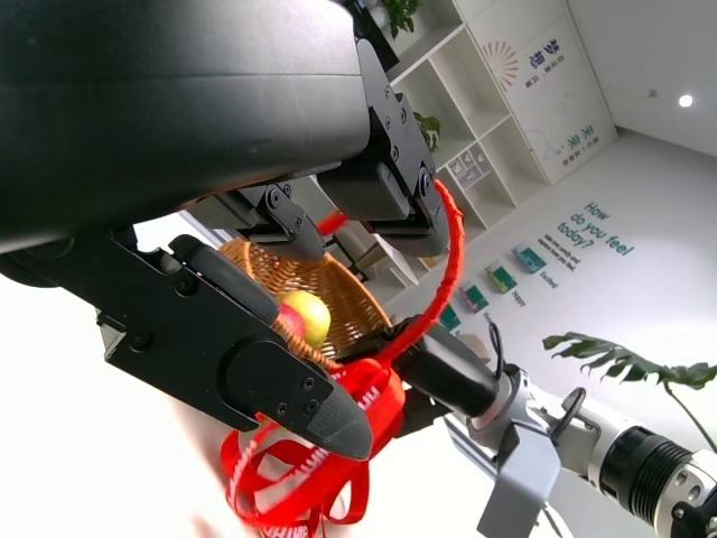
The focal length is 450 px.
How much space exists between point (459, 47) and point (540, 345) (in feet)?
7.900

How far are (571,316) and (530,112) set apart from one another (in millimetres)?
1734

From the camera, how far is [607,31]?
10.392 feet

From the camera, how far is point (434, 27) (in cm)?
358.4

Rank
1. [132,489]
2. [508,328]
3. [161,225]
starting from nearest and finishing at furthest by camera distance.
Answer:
[132,489], [161,225], [508,328]

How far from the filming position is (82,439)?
0.231 meters

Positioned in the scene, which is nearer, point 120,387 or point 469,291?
point 120,387

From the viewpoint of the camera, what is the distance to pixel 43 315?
264 mm

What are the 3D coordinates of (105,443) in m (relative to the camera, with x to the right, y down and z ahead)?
(-0.142, 0.096, 0.241)

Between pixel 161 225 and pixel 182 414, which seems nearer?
pixel 182 414

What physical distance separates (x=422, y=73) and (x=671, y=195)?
2128mm

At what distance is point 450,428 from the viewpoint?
0.867 meters

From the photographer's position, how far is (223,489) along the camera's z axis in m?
0.288

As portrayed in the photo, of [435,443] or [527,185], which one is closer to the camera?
[435,443]

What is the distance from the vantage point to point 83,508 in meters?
0.209

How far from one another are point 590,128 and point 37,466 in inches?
172.07

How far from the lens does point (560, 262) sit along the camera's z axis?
3.405 meters

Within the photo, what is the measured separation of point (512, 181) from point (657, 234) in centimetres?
140.2

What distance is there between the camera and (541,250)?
141.71 inches

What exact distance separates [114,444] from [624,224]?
366.1cm

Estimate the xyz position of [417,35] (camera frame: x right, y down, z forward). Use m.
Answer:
(0.429, -1.908, 3.602)

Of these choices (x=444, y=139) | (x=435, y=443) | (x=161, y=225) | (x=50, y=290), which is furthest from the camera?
(x=444, y=139)

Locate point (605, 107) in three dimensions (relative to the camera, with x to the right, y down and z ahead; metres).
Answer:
(2.045, -1.376, 3.737)
